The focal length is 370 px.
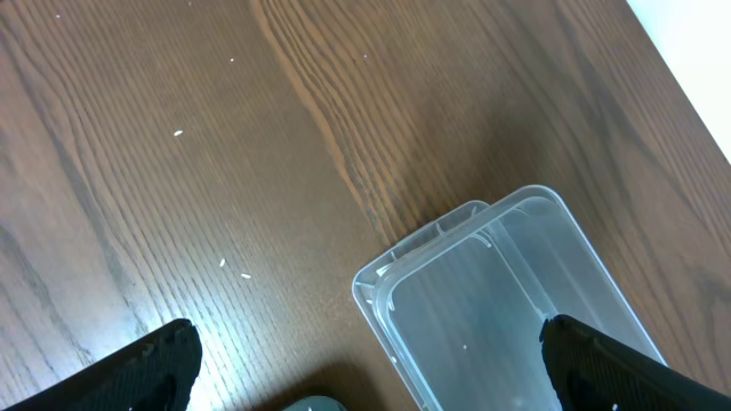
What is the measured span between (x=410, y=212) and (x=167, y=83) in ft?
0.764

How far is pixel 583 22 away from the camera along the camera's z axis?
1.242ft

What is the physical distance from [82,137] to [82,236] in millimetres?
80

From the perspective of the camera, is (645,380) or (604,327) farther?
(604,327)

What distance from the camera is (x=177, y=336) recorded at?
86 mm

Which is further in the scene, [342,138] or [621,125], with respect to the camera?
[621,125]

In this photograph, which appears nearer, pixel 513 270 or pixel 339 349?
pixel 339 349

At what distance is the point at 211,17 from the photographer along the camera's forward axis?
323mm

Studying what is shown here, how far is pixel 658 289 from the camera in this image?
34.7 cm

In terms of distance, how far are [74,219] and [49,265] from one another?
0.123 feet

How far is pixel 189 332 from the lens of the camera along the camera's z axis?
9.1 centimetres

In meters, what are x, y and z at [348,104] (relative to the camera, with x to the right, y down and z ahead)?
(-0.017, -0.091, 0.329)

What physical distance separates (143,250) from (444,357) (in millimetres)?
256

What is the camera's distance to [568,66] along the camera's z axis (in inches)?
14.50

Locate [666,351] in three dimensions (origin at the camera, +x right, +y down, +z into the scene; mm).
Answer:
(275, 133, 339)

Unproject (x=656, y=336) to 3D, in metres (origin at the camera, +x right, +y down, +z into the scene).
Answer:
(0.267, 0.120, 0.340)

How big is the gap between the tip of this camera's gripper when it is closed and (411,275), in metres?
0.220

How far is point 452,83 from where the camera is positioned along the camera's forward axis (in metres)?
0.347

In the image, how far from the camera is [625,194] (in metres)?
0.356

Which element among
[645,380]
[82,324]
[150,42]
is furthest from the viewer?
[150,42]

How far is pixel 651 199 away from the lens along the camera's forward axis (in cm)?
36.0

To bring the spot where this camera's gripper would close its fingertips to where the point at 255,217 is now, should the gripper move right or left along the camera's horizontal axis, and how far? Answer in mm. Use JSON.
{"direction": "left", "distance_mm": 91}

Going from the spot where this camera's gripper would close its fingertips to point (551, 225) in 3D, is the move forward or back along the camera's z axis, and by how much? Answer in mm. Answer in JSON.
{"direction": "forward", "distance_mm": 150}

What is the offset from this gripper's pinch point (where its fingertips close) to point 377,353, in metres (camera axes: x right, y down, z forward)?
(0.008, 0.085, 0.206)

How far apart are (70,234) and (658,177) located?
52.6 centimetres

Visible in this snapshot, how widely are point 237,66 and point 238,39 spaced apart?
2.6 cm

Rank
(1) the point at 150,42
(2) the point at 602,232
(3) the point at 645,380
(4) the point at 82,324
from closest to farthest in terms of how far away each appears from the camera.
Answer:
(3) the point at 645,380 < (4) the point at 82,324 < (1) the point at 150,42 < (2) the point at 602,232
